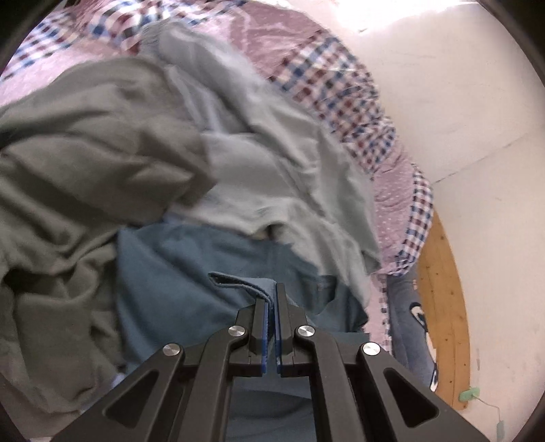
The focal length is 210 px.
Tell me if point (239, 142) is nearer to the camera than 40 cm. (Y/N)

Y

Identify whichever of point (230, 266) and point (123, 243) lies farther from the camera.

point (230, 266)

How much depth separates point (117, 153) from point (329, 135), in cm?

36.8 cm

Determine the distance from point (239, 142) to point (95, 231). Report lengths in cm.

22.8 cm

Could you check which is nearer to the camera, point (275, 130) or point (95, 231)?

point (95, 231)

